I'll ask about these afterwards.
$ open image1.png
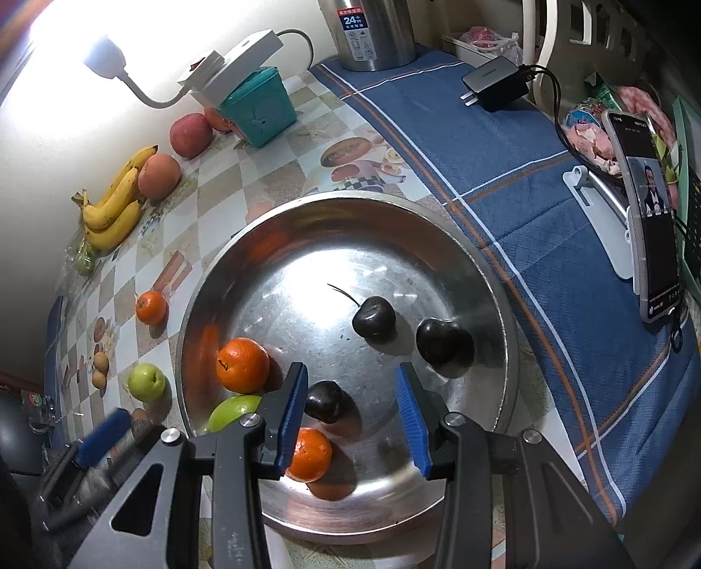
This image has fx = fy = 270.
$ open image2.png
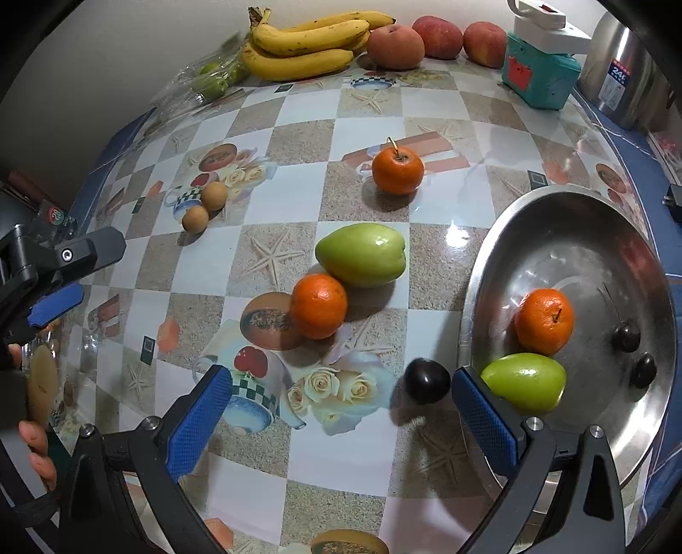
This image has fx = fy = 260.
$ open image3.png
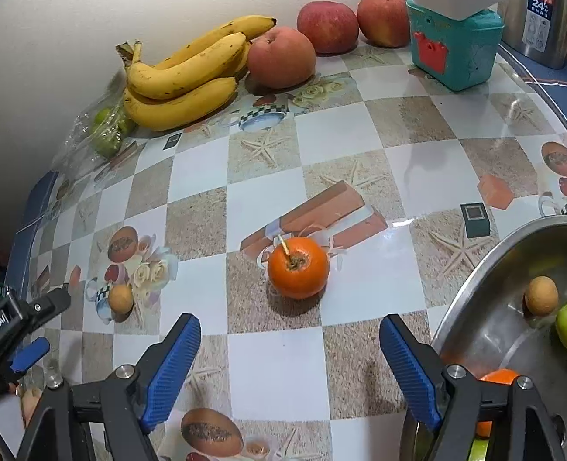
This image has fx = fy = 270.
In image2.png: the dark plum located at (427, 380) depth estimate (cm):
12.8
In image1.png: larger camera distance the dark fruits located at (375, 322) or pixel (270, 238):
pixel (270, 238)
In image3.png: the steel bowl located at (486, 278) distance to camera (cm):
11.1
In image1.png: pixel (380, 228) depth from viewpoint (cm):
18.4
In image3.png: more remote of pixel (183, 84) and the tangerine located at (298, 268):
pixel (183, 84)
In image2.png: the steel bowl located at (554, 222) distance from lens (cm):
13.8
